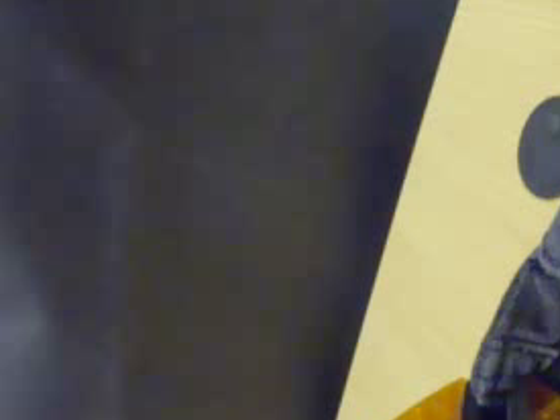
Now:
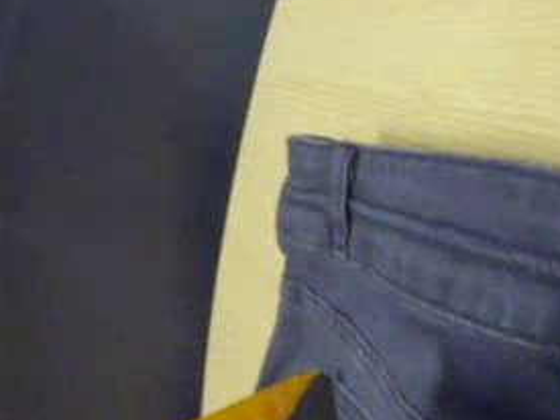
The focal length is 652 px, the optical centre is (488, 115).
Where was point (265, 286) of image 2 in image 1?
[502, 234]
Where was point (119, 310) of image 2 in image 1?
[281, 250]
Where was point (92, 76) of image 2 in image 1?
out of view
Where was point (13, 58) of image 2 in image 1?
out of view
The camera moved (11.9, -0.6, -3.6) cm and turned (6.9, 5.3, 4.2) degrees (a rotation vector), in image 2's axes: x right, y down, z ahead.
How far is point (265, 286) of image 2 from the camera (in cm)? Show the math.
Match in image 1: (502, 234)
Lens distortion: too large to triangulate
Estimated depth ~ 36.6 cm
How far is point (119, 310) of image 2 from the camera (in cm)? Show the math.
Match in image 1: (281, 250)
Lens distortion: too large to triangulate
Estimated depth ~ 44.0 cm
